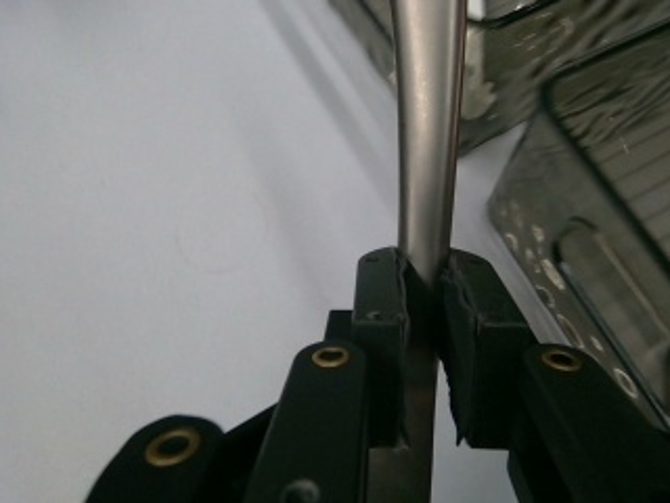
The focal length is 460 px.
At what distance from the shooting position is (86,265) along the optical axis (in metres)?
0.199

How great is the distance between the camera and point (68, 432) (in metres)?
0.177

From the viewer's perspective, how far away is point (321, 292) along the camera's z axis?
184mm

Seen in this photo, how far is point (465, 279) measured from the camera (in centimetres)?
8.4

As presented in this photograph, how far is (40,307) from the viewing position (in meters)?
0.195

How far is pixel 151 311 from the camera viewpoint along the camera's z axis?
0.189m

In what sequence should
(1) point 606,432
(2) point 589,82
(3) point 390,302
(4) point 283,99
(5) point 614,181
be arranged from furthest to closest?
(4) point 283,99 > (5) point 614,181 > (2) point 589,82 > (3) point 390,302 > (1) point 606,432

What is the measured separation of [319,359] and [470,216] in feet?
0.448

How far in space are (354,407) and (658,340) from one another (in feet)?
0.333

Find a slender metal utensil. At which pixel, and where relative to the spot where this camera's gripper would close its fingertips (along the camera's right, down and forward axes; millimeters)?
(426,135), offset (-2, -28, -29)

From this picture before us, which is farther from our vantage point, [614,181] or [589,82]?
[614,181]

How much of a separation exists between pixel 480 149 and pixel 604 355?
0.323ft

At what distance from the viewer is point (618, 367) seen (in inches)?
5.50

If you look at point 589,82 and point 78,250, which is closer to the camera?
point 589,82

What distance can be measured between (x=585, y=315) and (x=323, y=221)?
106 mm

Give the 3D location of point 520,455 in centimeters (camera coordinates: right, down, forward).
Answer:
(2.8, 3.1, 6.7)

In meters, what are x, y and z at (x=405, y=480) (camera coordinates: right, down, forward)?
(0.014, 0.045, 0.088)

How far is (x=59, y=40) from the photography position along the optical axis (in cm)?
24.1
